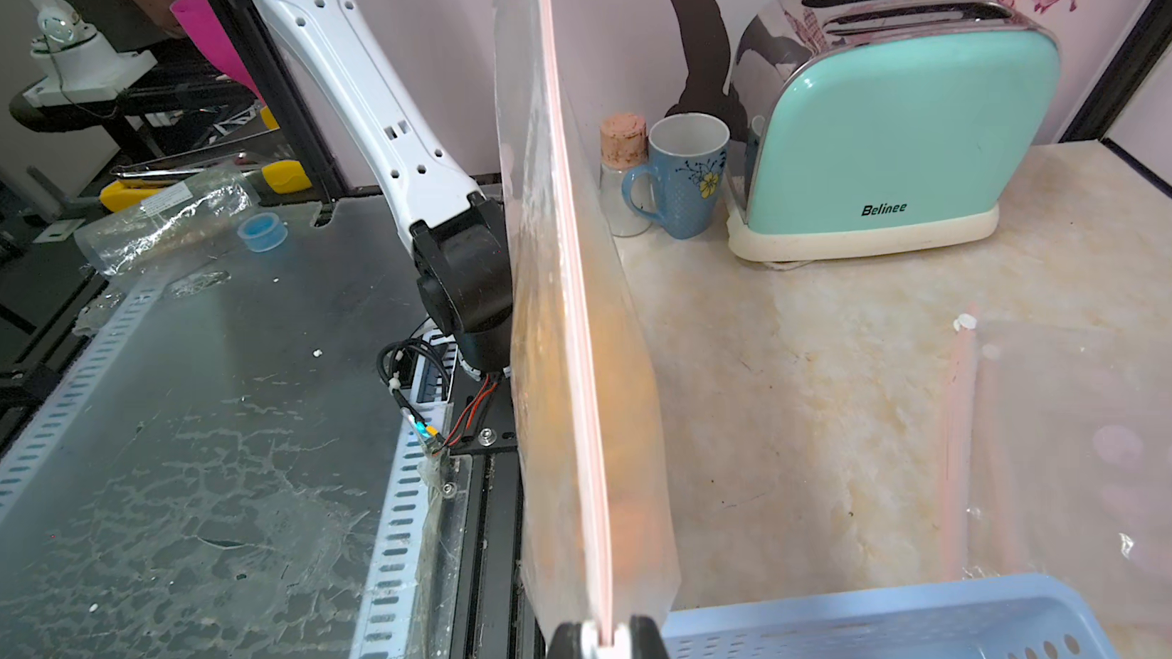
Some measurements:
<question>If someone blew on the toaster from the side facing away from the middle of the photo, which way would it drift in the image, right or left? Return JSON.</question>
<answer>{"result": "left"}</answer>
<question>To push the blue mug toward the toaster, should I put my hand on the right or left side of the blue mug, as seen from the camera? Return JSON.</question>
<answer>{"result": "left"}</answer>
